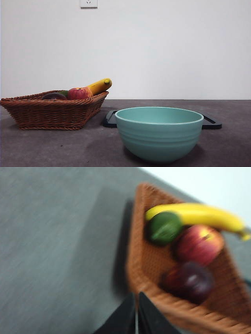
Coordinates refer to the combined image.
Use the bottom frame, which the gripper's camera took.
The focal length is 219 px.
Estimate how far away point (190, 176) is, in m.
0.716
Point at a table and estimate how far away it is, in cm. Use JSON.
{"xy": [36, 250], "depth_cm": 27.1}
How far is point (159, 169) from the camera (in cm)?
70.6
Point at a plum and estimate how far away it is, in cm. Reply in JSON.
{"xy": [189, 281], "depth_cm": 28.1}
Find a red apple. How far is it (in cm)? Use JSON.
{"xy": [199, 243], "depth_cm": 34.8}
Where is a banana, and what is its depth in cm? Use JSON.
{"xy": [201, 215], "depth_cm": 42.8}
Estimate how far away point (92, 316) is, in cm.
24.4
